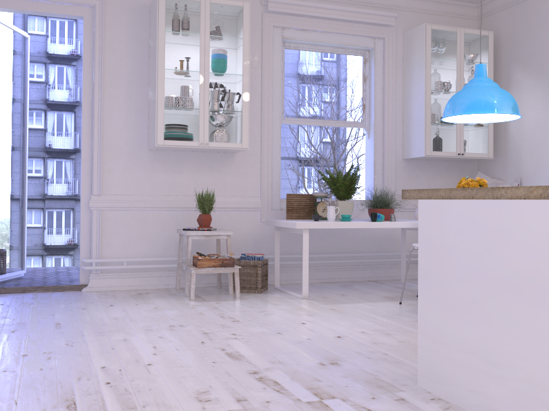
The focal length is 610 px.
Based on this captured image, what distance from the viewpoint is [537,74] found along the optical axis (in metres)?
5.88

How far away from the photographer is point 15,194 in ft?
19.2

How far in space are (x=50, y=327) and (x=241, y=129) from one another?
2384mm

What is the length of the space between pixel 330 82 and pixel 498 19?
6.22ft

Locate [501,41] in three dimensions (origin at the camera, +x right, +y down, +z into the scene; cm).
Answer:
(234, -170, 635)

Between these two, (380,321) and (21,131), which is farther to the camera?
(21,131)

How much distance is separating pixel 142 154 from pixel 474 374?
3.81 metres

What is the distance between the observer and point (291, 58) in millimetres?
6072

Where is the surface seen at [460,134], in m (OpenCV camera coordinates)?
(1.85, -0.71, 6.13)

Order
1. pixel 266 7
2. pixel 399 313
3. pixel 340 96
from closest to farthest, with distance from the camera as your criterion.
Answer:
pixel 399 313
pixel 266 7
pixel 340 96

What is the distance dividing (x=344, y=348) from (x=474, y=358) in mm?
1081

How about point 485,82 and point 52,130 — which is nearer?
point 485,82

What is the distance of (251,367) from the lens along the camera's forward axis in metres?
2.91

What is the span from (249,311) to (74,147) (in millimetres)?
5034

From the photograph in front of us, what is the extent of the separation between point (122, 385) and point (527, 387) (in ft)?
5.17

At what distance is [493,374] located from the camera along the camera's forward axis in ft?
7.25

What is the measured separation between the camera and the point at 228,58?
208 inches

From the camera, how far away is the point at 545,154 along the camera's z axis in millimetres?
5792

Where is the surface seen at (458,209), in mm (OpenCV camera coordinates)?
(712, 17, 2392)

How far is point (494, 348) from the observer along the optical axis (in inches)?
86.7

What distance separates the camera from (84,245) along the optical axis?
530 cm

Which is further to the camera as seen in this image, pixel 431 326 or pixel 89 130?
pixel 89 130

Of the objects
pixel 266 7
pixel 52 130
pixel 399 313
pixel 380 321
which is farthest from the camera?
pixel 52 130
